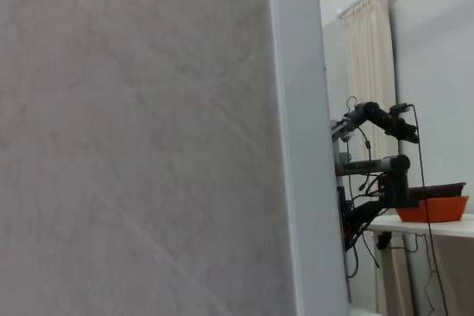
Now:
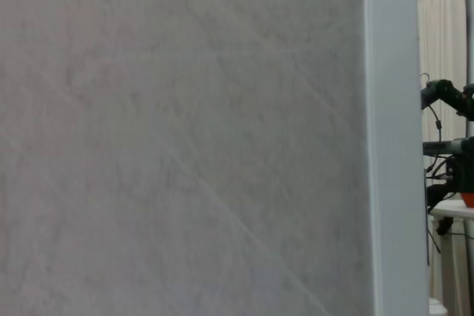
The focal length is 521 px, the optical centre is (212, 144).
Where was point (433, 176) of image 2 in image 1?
[367, 194]
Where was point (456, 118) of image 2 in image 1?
[386, 138]
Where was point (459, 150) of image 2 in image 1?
[389, 168]
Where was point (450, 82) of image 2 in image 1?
[376, 104]
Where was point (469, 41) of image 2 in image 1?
[395, 63]
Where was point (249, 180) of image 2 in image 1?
[172, 211]
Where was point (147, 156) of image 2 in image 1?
[68, 194]
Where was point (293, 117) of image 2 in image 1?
[212, 148]
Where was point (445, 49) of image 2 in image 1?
[375, 72]
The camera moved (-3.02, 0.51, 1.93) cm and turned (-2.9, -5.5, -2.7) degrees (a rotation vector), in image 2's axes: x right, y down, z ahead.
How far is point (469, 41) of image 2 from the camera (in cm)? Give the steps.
Same point in image 1: (395, 63)
Lens distortion: small
With the camera's turn undone = (395, 63) rotated by (2.9, 5.5, 2.7) degrees = (460, 42)
Shift in x = 460 - 469 = -9 px, too small to triangulate
Depth: about 292.0 cm
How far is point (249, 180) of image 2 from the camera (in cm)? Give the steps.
Same point in image 1: (172, 211)
Lens distortion: small
With the camera's turn undone = (172, 211) rotated by (2.9, 5.5, 2.7) degrees = (220, 183)
Shift in x = 220 - 249 = -29 px
Pixels from centre = 220 - 212 = 8 px
Depth = (focal length * move right - pixels from centre * move ahead) / shift = (521 * (-3.02) - 8 * 1.93) / (-29) = (-1573.42 - 15.44) / (-29) = -1588.86 / (-29) = 54.8 cm
